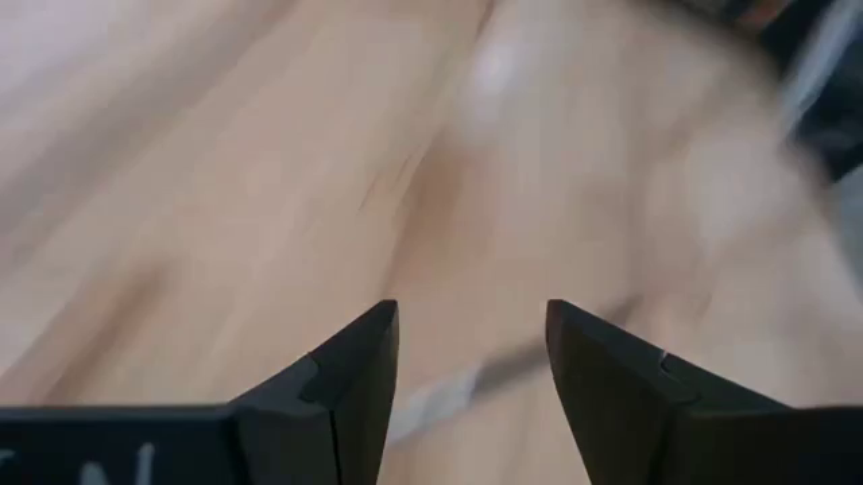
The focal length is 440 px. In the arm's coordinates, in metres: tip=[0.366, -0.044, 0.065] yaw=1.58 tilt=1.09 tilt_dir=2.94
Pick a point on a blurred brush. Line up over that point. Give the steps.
Blurred brush: at (445, 392)
Where the gripper would land: (392, 416)
Offset right in the image ≈ 0.021 m
Offset up in the image ≈ 0.012 m
Image right, in the arm's axes = (cos(yaw), sin(yaw)) = (cos(1.58), sin(1.58)) = (-0.009, 1.000)
Image up, in the arm's axes = (-sin(yaw), cos(yaw)) = (-1.000, -0.009)
Move = offset right * image right + offset up * image up = 0.021 * (-0.009, 1.000) + 0.012 * (-1.000, -0.009) = (-0.012, 0.021) m
Goal = tip + move = (0.366, -0.044) + (-0.012, 0.021) = (0.354, -0.023) m
Distance to move = sqrt((-0.012)^2 + 0.021^2) = 0.024 m
Lined up before the move (within 0.02 m)? 0.024 >= 0.02, so no
